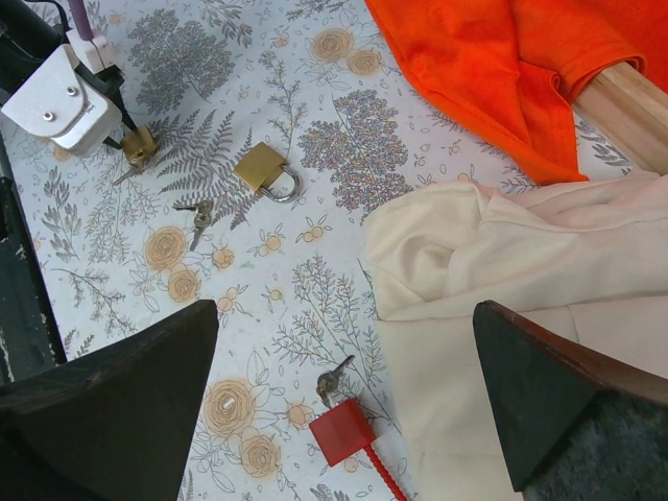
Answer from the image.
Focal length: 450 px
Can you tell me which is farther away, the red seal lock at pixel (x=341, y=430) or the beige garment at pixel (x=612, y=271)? red seal lock
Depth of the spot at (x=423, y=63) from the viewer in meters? 0.350
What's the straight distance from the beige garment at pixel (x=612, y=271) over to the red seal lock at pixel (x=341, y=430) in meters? 0.181
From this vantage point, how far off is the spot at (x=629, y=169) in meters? 0.313
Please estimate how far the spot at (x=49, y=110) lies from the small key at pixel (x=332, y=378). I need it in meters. 0.249
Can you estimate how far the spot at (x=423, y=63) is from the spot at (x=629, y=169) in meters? 0.171
